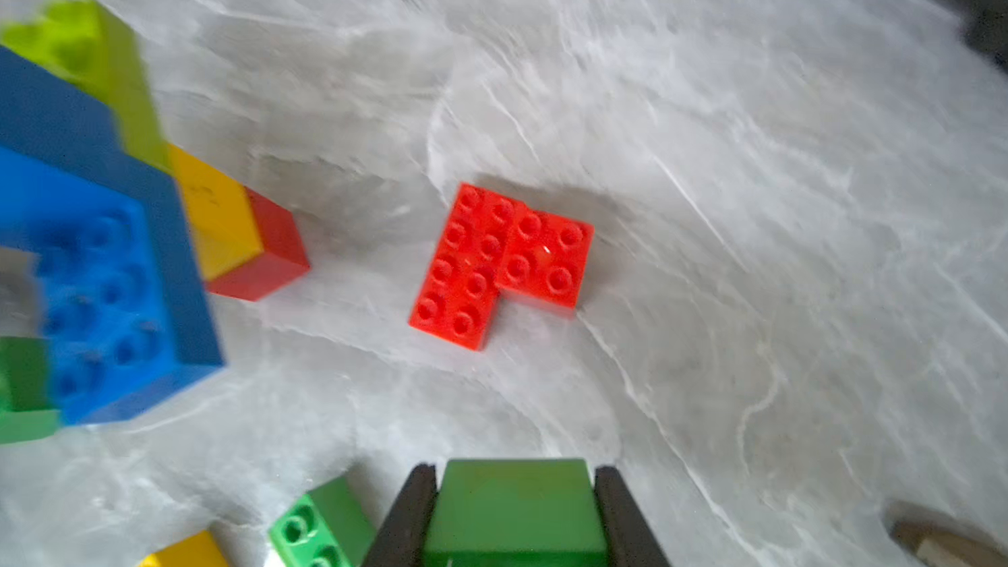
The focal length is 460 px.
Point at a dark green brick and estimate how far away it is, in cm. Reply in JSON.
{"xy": [515, 548], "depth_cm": 7.6}
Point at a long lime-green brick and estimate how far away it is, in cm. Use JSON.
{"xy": [75, 40], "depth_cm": 14.7}
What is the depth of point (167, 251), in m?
0.132
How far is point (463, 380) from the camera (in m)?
0.202
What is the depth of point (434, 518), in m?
0.082
